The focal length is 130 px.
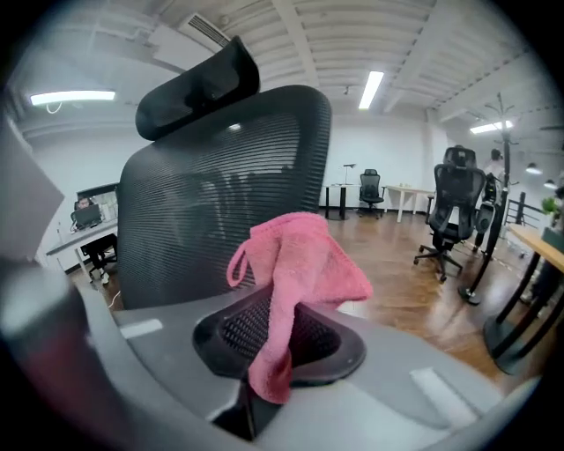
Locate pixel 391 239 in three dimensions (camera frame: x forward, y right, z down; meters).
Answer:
(1.702, 1.699, 0.270)

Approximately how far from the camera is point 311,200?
0.407 feet

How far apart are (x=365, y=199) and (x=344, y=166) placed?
906 millimetres

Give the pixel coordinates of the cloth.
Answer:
(300, 264)

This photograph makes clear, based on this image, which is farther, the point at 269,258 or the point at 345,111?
the point at 345,111

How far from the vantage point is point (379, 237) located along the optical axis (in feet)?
5.92

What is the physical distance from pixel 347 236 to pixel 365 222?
84.2 cm

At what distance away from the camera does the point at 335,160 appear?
10.050 feet

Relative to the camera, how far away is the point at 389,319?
66.2 centimetres

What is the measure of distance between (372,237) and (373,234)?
0.11m

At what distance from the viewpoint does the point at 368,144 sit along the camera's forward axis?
2.63 meters

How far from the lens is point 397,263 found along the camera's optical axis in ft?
3.90

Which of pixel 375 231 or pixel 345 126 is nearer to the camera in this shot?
pixel 375 231

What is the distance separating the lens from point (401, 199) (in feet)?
7.13

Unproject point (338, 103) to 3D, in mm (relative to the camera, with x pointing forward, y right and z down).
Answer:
(2513, 1425, -2971)

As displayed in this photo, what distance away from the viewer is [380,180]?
9.189 feet

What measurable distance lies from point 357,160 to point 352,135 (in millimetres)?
653
